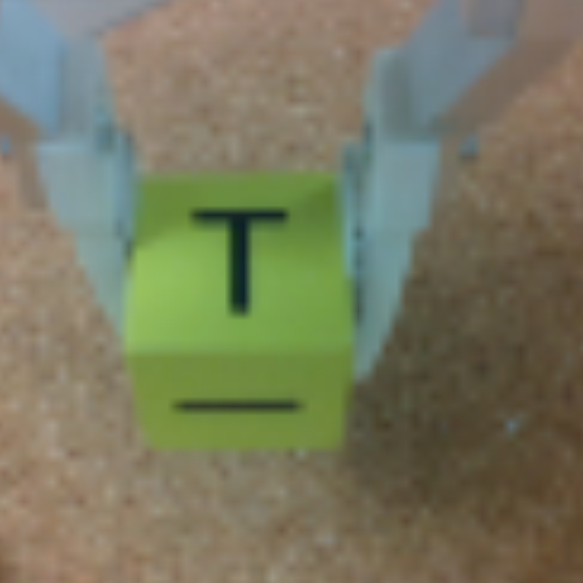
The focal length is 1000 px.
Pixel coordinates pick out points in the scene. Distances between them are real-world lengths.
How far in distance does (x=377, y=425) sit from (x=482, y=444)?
0.091 ft

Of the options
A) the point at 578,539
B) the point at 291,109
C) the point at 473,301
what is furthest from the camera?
the point at 291,109

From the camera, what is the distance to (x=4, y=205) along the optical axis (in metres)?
0.324

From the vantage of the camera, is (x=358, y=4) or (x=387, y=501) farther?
(x=358, y=4)

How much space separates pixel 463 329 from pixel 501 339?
0.035ft

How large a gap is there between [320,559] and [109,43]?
206 mm

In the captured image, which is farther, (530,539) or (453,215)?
(453,215)

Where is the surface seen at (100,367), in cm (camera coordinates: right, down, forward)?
(-5.5, 2.2, 28.6)

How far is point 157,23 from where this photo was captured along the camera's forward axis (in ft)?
1.197

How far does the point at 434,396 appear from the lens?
271mm

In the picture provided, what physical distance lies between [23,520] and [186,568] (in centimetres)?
4.6

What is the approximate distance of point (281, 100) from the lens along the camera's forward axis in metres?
0.340

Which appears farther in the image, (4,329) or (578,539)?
(4,329)

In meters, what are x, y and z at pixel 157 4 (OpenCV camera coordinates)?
(-0.049, -0.105, 0.370)

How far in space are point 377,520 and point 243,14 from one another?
197mm

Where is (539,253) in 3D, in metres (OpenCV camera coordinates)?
(0.072, -0.011, 0.294)

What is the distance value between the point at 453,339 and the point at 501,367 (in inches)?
0.61

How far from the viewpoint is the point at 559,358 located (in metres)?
0.273

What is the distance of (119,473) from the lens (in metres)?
0.267

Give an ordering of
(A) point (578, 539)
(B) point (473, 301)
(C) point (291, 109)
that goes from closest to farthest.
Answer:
(A) point (578, 539), (B) point (473, 301), (C) point (291, 109)

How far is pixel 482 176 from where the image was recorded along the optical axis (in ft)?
1.023

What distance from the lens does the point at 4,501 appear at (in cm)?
26.5

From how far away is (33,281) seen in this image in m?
0.305
